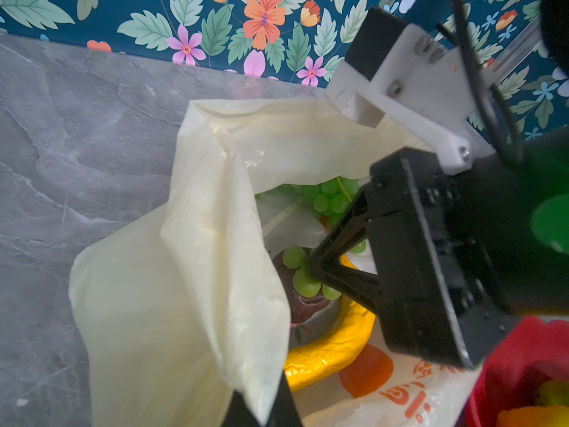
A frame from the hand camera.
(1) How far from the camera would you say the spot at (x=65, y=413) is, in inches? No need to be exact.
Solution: 5
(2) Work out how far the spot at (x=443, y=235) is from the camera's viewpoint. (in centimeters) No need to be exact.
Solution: 9
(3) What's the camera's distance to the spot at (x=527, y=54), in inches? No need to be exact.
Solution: 23
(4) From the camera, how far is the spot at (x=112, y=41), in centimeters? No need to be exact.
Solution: 35
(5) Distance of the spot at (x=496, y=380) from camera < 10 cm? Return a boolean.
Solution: False
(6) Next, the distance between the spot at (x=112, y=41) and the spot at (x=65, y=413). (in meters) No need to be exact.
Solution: 0.44
